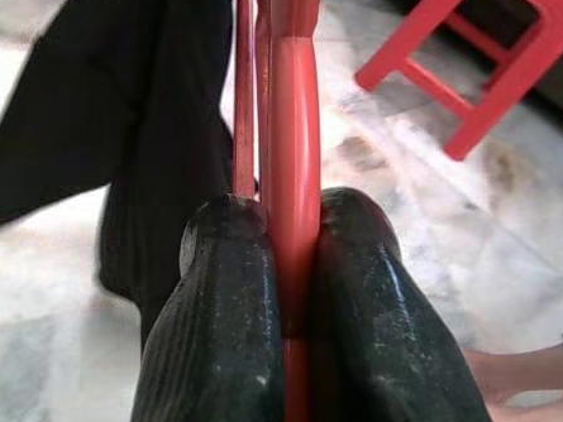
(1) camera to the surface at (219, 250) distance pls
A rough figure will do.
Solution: Looks like 3 in.
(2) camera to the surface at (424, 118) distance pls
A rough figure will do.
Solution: Looks like 52 in.
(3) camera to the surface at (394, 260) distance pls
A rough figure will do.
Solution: Looks like 3 in.
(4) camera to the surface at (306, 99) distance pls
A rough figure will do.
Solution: Looks like 3 in.
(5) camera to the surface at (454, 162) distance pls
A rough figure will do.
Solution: Looks like 51 in.
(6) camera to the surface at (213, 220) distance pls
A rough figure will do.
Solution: Looks like 3 in.
